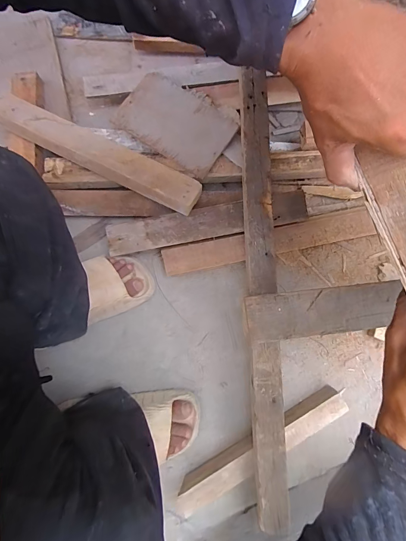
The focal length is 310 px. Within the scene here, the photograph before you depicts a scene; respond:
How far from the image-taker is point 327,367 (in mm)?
667

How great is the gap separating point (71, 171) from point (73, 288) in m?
0.273

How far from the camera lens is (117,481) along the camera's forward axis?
0.299m

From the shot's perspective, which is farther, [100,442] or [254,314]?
[254,314]

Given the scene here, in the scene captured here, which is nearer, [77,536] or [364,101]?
[364,101]

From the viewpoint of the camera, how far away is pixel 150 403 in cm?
63.1

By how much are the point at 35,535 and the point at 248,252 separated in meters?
0.431

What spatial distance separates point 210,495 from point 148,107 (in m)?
0.785

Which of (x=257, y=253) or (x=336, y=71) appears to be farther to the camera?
(x=257, y=253)

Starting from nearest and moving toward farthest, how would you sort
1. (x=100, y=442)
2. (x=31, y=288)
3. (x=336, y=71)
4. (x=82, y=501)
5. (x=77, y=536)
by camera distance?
(x=336, y=71) < (x=77, y=536) < (x=82, y=501) < (x=100, y=442) < (x=31, y=288)

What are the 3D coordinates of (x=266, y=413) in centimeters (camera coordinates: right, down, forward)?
(10.9, 23.6, 54.4)

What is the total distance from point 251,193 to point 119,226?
279 millimetres

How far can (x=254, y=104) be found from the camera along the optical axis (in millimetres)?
560

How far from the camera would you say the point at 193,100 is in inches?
26.47

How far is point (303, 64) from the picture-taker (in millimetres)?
187

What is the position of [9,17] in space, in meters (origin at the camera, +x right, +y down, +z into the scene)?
(-0.512, -0.677, 0.786)

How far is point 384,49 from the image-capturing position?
172 millimetres

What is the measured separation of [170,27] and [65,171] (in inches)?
21.84

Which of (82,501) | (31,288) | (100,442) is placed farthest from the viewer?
(31,288)

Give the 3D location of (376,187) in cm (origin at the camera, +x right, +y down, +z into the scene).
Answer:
(14.5, -7.0, 24.0)

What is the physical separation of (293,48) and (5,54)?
36.59 inches

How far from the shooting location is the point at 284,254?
0.685 meters

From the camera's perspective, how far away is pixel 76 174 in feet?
2.209
